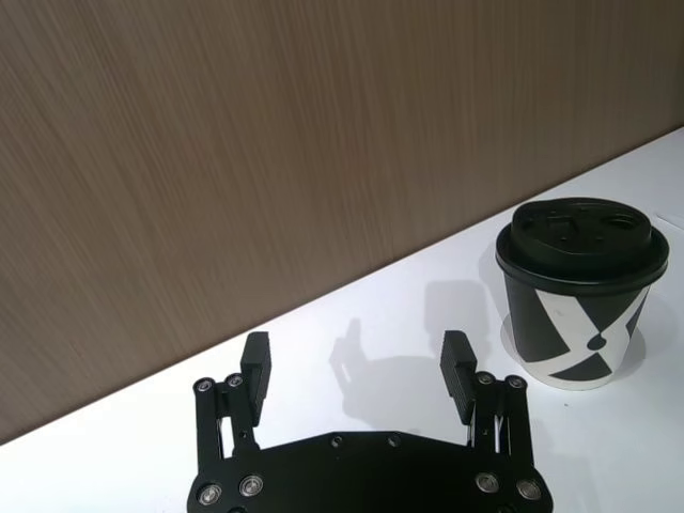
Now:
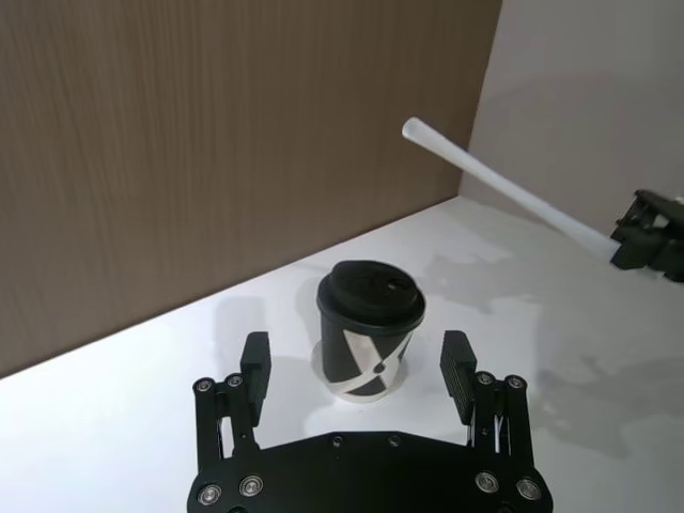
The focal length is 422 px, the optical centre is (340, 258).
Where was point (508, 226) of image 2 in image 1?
out of view
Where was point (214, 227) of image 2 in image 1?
[378, 192]
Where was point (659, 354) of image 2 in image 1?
out of view
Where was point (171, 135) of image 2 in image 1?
[318, 96]
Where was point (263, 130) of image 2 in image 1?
[419, 72]
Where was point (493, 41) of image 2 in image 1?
out of view
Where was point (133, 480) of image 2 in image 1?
hidden
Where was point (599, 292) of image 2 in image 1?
out of view
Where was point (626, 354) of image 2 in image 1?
out of view
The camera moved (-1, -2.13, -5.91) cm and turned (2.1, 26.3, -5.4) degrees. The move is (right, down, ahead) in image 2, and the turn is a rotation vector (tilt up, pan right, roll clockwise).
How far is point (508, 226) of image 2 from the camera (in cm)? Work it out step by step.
In image 1: out of view, so can't triangulate
Estimated depth ≈ 70.2 cm
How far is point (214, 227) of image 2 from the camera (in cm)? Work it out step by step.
In image 1: (378, 192)
Lens distortion: small
Corrected for the turn = (378, 192) rotated by (-2.1, -26.3, 5.4) degrees = (183, 199)
Parallax in x = 183 - 214 = -31 px
Pixels from centre = 183 - 340 = -157 px
Depth = (focal length · move right - pixels from centre · move ahead) / parallax = (422 · (-1) - (-157) · (-5.91)) / (-31) = (-422 - 927.87) / (-31) = -1349.87 / (-31) = 43.5 cm
